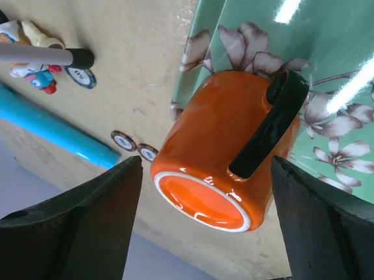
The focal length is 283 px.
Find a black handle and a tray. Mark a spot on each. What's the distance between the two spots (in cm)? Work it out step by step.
Black handle: at (268, 125), depth ≈ 14.9 cm
Tray: at (369, 98), depth ≈ 17.2 cm
Difference in the image plane ≈ 6.9 cm
Depth difference = 17.2 - 14.9 = 2.3 cm
Distance = √(difference in the image plane² + depth difference²) = √(6.9² + 2.3²) = 7.3 cm
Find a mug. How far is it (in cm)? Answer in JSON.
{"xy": [219, 157], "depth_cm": 16.2}
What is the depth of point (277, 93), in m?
0.17
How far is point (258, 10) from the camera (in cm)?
16.2
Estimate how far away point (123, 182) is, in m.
0.12
